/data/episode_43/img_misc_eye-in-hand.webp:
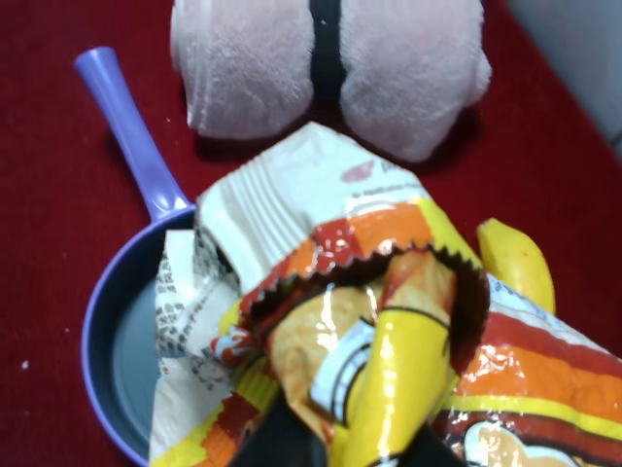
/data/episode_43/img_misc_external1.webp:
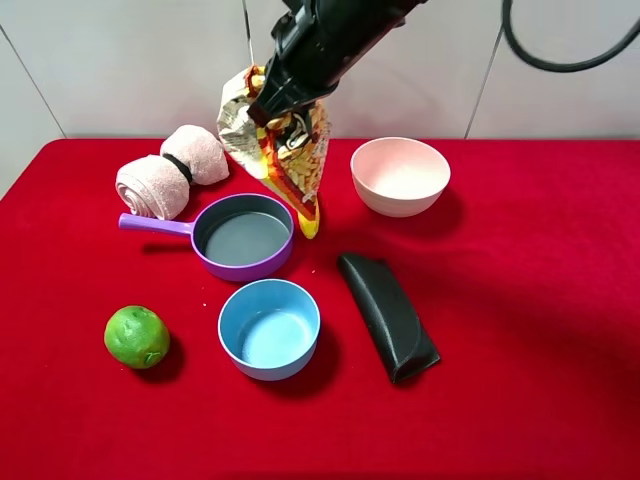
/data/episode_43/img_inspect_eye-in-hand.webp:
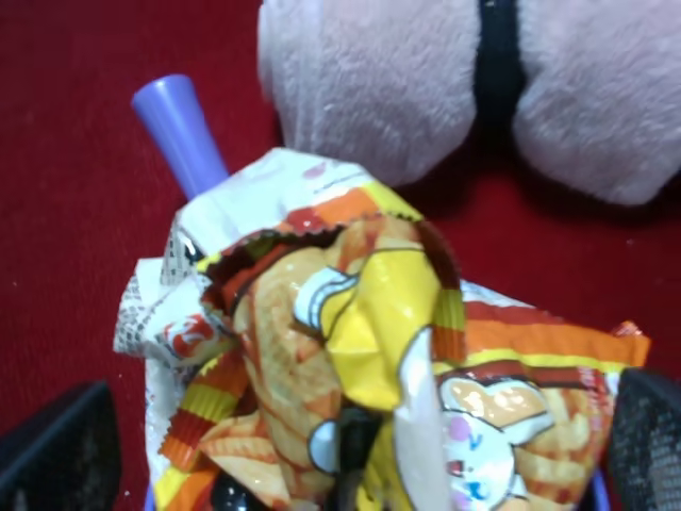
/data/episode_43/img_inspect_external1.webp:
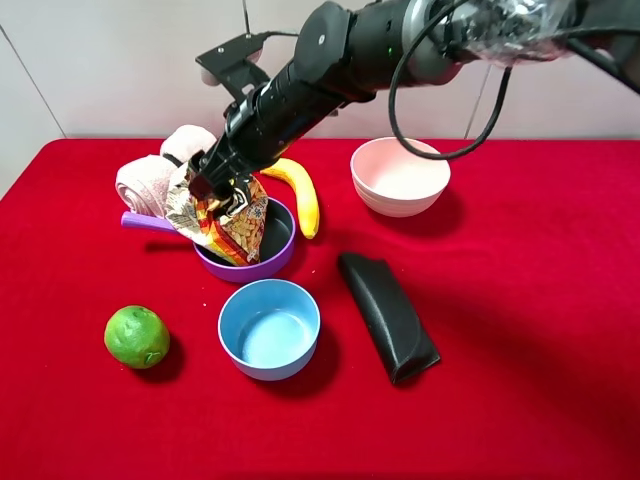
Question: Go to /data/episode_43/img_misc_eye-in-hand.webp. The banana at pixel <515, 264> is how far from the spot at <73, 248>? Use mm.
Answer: roughly 252 mm

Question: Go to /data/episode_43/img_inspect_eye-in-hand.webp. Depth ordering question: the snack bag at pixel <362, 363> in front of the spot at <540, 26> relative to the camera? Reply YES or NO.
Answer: YES

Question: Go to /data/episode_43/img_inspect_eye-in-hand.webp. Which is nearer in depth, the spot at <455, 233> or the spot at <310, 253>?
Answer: The spot at <310, 253> is in front.

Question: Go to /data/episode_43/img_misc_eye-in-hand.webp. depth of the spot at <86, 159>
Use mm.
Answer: It's about 361 mm away.

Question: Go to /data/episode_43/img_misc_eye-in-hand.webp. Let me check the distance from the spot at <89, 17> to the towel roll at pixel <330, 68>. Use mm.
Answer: Roughly 176 mm in a straight line.

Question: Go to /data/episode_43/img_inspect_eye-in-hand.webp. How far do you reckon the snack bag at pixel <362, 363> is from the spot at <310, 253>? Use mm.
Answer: About 27 mm apart.

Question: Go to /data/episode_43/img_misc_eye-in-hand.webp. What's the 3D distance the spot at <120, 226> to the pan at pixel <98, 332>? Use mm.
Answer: Approximately 73 mm.

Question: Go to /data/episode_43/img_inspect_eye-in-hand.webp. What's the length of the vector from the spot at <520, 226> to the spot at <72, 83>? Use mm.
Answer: The distance is about 217 mm.

